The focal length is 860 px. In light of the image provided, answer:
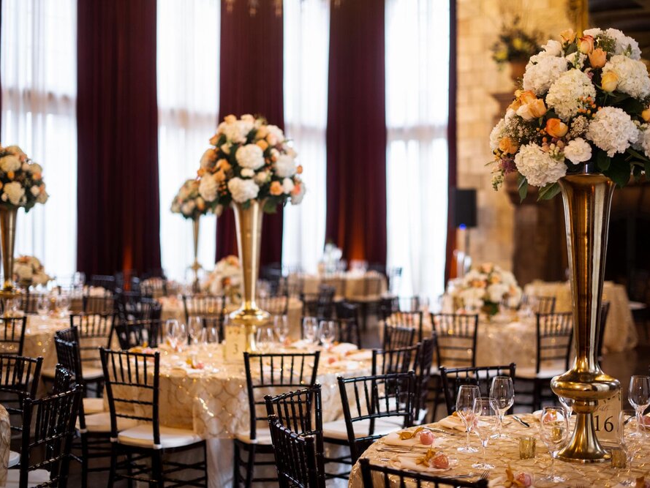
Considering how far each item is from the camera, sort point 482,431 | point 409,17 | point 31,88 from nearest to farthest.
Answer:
point 482,431
point 31,88
point 409,17

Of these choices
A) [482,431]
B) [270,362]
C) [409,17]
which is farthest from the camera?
[409,17]

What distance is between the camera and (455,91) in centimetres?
1534

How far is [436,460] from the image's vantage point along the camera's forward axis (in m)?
2.92

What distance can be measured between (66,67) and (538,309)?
8.01m

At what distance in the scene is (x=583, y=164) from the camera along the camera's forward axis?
2873mm

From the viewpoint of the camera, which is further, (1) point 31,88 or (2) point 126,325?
(1) point 31,88

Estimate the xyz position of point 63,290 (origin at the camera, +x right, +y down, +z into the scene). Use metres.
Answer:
(-2.91, 0.52, 9.61)

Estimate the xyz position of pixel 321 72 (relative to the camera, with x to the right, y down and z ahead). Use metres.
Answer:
(-0.07, -3.24, 16.27)

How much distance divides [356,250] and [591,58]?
13612 mm

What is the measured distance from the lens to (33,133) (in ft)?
40.7

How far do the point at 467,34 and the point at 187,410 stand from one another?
9.48 metres

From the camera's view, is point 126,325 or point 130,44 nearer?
point 126,325

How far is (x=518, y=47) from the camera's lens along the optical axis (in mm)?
11774

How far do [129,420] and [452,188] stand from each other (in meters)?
9.47

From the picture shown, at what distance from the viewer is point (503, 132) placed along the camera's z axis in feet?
9.86

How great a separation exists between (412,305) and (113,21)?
7.51 meters

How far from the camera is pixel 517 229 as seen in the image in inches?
485

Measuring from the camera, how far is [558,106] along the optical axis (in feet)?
9.16

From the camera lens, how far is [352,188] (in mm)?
16509

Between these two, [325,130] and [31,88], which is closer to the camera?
[31,88]

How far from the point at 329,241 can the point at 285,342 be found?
10.2m

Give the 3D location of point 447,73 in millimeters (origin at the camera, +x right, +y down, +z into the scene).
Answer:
(2230, -3111, 15665)
